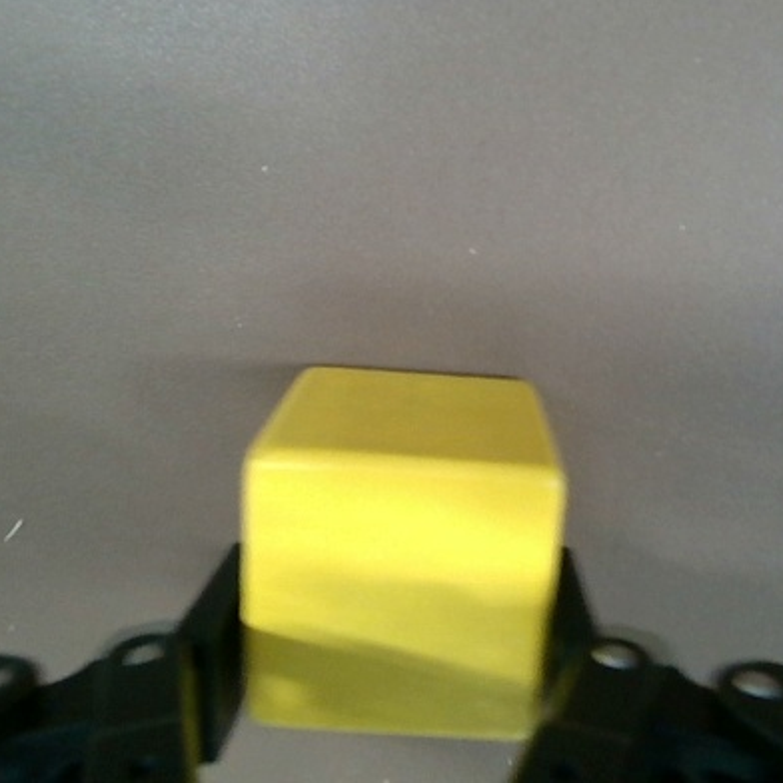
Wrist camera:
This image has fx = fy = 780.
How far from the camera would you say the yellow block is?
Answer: 12.0 centimetres
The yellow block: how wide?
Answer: 4.9 centimetres
